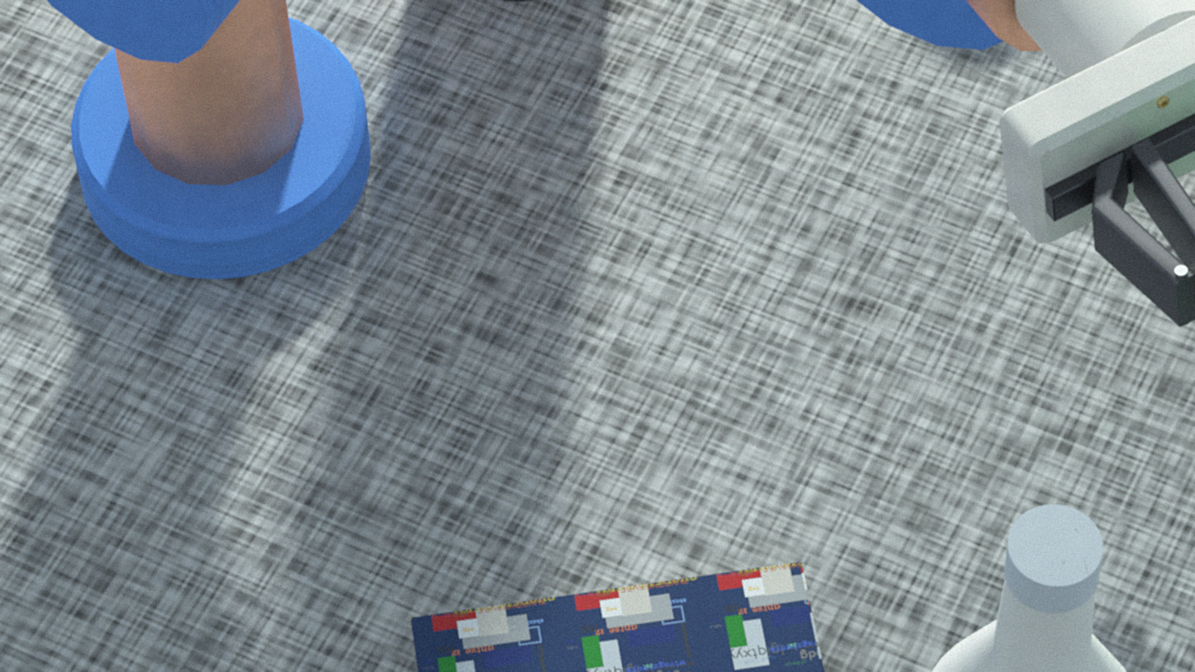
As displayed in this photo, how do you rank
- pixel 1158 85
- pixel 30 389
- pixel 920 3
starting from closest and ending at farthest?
pixel 1158 85, pixel 920 3, pixel 30 389

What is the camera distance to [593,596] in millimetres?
1525

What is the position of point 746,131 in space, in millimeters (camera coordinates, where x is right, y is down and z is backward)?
(65, -89, -1684)

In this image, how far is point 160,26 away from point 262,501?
0.206 metres

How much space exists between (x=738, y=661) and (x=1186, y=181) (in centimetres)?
31.7

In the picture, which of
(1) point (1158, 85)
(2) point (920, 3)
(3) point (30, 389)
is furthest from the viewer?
(3) point (30, 389)

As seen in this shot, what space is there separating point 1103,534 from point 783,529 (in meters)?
0.130

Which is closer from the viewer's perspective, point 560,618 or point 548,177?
point 560,618

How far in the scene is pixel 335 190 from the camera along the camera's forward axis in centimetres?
163.6

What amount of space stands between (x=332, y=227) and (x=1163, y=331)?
355mm

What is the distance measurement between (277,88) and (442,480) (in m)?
0.177

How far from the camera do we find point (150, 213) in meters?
1.625

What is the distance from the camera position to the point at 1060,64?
1425mm

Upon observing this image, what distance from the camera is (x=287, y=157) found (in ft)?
5.379

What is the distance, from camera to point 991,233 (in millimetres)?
1650

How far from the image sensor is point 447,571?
1564 millimetres

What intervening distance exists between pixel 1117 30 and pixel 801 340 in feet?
0.895

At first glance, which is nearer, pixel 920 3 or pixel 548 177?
pixel 920 3

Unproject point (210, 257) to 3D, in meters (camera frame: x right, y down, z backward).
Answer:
(-0.163, -0.033, -1.630)

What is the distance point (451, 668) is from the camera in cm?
150.9

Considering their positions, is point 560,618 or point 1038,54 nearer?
point 560,618

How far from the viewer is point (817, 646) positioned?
59.50 inches

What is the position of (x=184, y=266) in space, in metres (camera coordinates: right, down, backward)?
(-0.175, -0.030, -1.638)
